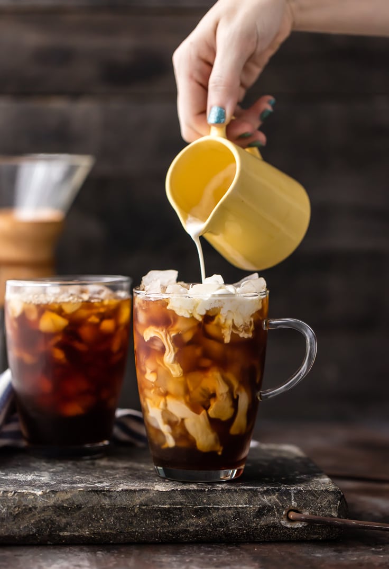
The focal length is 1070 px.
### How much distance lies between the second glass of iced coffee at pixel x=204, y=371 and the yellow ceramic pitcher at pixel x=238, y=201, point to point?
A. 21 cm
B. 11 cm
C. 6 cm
B.

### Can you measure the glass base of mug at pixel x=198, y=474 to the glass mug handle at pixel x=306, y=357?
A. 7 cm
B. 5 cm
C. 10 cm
C.

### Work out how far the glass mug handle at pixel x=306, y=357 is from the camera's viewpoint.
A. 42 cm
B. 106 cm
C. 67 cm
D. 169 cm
C.

